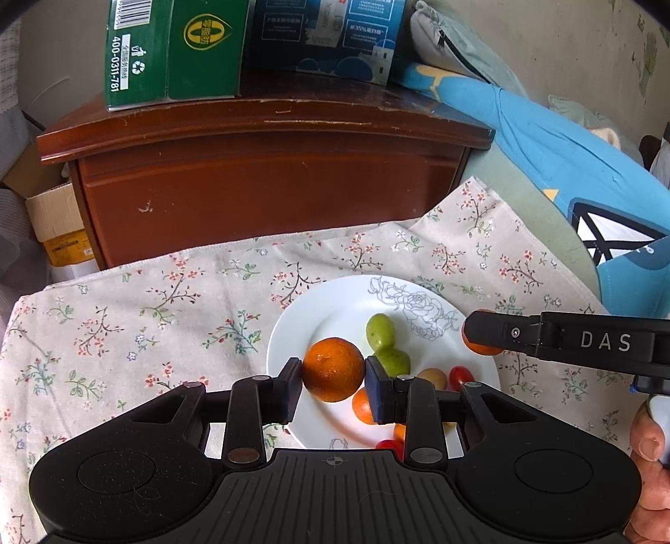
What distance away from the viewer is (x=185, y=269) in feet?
0.943

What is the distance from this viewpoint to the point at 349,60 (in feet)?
1.295

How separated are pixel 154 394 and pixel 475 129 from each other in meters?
0.422

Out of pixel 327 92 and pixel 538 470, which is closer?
pixel 538 470

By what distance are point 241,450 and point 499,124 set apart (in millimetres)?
419

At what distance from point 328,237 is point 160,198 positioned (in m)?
0.192

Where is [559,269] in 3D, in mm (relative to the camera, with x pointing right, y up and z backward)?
(237, 21, -271)

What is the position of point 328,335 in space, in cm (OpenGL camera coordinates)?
(-0.7, -4.0, -26.5)

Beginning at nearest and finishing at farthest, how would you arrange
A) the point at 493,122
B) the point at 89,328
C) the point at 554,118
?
the point at 89,328
the point at 554,118
the point at 493,122

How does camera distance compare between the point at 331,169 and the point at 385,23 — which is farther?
the point at 385,23

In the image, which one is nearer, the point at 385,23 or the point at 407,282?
the point at 407,282

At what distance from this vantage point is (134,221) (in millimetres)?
251

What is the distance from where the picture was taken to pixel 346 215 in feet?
1.184

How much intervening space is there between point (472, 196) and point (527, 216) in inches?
2.83

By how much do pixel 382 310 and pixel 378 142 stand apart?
173 mm

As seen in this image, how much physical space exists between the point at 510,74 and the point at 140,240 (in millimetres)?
560

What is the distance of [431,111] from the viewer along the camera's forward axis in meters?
0.303

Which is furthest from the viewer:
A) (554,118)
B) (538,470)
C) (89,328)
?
(554,118)

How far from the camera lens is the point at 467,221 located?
1.197 feet

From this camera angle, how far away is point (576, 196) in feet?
0.802

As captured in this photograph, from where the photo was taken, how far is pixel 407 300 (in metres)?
0.306

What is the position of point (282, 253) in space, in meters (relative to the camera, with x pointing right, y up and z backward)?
(-0.056, 0.037, -0.321)

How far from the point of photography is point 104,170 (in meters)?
0.203
